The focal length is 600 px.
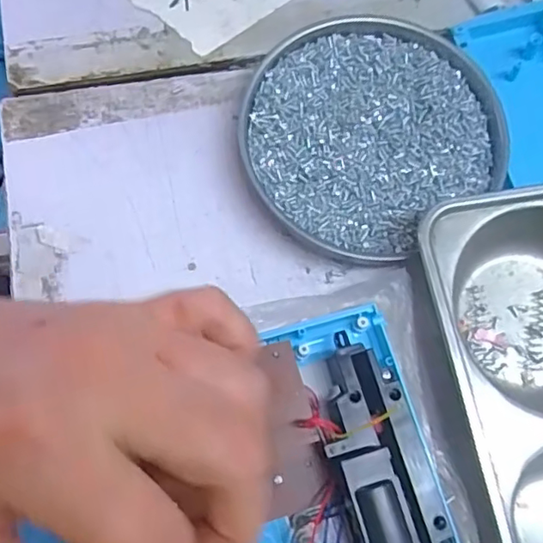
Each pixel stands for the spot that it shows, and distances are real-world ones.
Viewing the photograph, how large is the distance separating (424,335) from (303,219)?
8.3 centimetres

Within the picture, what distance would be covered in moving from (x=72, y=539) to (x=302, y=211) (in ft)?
0.662

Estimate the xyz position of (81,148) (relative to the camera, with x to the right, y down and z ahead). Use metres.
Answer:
(-0.103, -0.067, 0.321)

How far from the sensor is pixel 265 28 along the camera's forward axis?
34.0 centimetres

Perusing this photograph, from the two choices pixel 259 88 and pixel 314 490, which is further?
pixel 259 88

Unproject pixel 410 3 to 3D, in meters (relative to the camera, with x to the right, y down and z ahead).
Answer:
(0.082, -0.159, 0.352)

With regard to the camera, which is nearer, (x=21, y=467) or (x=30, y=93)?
(x=21, y=467)

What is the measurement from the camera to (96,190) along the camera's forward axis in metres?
0.315

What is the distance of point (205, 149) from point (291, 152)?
0.048 meters

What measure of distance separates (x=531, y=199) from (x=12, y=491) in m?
0.249

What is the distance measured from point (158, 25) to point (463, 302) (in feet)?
0.744

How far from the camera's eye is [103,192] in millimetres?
314

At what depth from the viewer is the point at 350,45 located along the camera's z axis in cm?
32.8

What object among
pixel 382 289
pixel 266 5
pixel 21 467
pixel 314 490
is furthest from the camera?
pixel 266 5

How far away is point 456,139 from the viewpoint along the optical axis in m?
0.316

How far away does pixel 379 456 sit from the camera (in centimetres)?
22.0

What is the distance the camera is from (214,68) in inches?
13.17

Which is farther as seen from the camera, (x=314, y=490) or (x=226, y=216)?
(x=226, y=216)

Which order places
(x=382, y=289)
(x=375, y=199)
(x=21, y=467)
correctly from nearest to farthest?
(x=21, y=467) → (x=382, y=289) → (x=375, y=199)

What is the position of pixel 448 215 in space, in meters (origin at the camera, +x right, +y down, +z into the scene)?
(0.083, -0.026, 0.278)

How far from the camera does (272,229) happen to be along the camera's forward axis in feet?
1.026

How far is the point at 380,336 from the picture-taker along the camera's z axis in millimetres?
262

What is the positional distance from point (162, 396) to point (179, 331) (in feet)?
0.093
